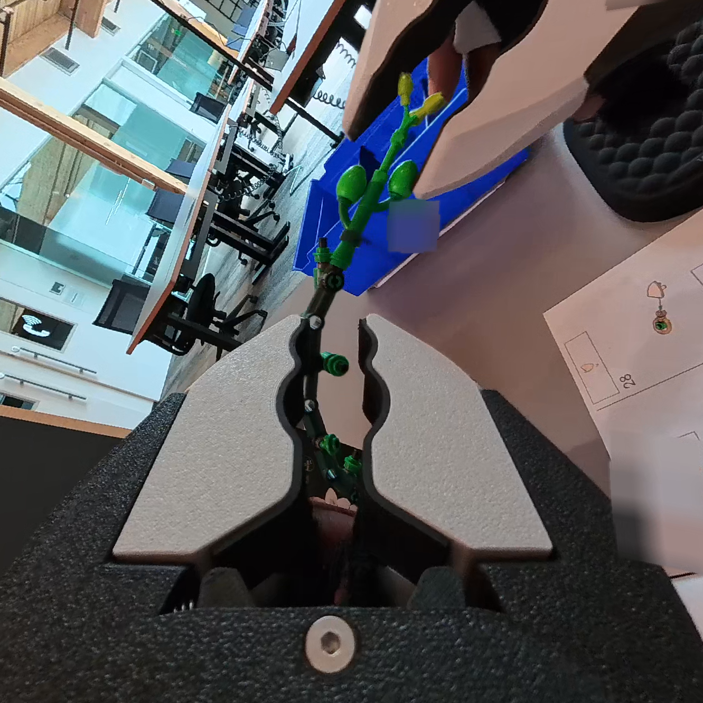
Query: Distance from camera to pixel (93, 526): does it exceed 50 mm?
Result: yes
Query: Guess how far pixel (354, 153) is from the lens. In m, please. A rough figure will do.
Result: 0.63 m
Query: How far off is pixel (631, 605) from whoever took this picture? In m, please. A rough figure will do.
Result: 0.06 m
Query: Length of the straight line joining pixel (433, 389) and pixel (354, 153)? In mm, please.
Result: 611 mm
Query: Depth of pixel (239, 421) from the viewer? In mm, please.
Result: 86 mm
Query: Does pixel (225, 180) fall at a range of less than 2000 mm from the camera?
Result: no
